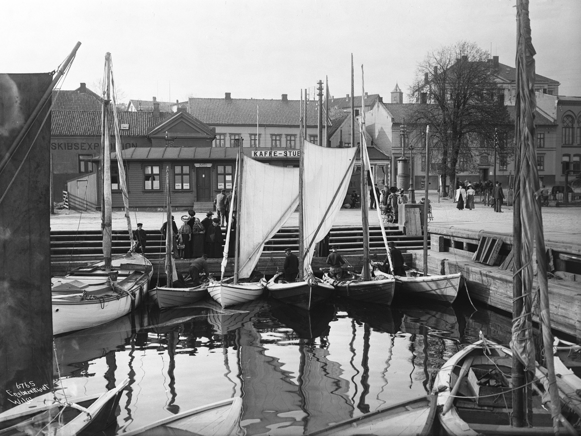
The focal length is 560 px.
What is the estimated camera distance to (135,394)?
9606mm

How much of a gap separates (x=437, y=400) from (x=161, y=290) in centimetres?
1081

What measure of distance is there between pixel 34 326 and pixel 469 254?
16.6 meters

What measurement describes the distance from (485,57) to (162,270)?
3362 centimetres

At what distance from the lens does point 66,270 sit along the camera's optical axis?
19.2 meters

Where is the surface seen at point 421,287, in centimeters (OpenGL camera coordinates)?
(400, -213, -1709)

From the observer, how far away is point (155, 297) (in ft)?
58.0

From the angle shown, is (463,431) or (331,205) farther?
(331,205)

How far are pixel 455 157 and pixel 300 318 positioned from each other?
29.4 m

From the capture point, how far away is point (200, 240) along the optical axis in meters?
20.3

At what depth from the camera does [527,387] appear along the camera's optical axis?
22.4 ft

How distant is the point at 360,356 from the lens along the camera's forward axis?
39.8 ft

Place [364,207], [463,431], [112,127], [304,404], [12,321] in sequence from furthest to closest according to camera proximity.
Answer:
[112,127]
[364,207]
[304,404]
[463,431]
[12,321]

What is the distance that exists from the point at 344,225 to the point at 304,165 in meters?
7.30

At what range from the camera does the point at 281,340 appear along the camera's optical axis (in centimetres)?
1358

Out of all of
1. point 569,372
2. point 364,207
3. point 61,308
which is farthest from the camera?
point 364,207

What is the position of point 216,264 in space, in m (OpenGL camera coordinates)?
(-2.68, -1.68, -20.15)

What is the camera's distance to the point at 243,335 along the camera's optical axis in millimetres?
14070

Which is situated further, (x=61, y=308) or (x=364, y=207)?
(x=364, y=207)

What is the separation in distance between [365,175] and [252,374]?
835 centimetres

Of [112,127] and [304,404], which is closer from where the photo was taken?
[304,404]

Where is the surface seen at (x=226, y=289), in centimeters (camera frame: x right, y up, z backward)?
(-187, -209, -1638)

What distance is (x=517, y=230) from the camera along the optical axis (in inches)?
248
